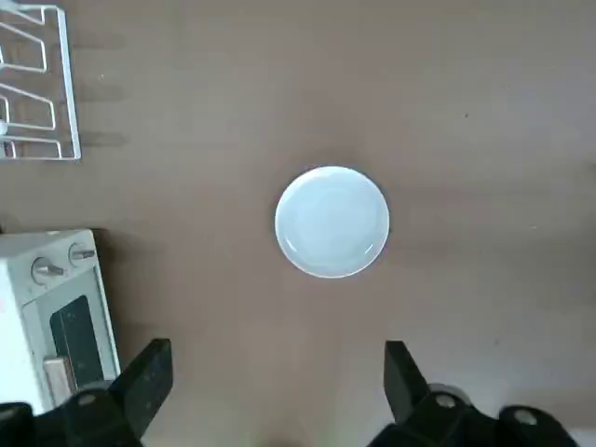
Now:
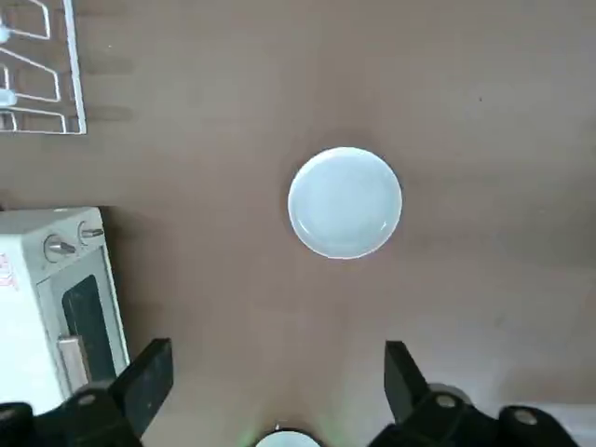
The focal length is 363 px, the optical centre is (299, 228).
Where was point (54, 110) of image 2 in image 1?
[50, 137]
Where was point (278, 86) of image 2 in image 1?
[263, 108]
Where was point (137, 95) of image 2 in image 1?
[128, 121]
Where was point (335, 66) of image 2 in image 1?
[318, 87]
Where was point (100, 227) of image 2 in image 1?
[92, 249]
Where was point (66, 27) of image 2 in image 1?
[62, 60]
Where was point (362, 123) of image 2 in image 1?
[347, 142]
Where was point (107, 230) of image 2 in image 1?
[101, 251]
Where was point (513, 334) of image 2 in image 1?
[514, 354]
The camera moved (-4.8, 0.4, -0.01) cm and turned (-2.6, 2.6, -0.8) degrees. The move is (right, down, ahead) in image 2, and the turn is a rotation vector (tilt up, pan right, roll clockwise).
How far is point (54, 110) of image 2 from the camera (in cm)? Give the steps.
In image 1: (50, 137)
Lens distortion: small
With the camera's turn undone = (50, 137) rotated by (2.6, -2.6, 0.8) degrees = (23, 112)
Shift in x = 23 - 54 = -31 px
Pixels from centre = 23 - 299 = -276 px
Depth = (focal length * move right - pixels from centre * move ahead) / shift = (363 * (-4.8) - (-276) * (-0.01)) / (-31) = (-1742.4 - 2.76) / (-31) = -1745.16 / (-31) = 56.3 cm
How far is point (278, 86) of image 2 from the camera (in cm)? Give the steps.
In image 1: (263, 108)
Lens distortion: small
With the camera's turn undone = (263, 108) rotated by (2.6, -2.6, 0.8) degrees = (247, 88)
Shift in x = 247 - 278 = -31 px
Pixels from centre = 247 - 299 = -52 px
Depth = (focal length * move right - pixels from centre * move ahead) / shift = (363 * (-4.8) - (-52) * (-0.01)) / (-31) = (-1742.4 - 0.52) / (-31) = -1742.92 / (-31) = 56.2 cm
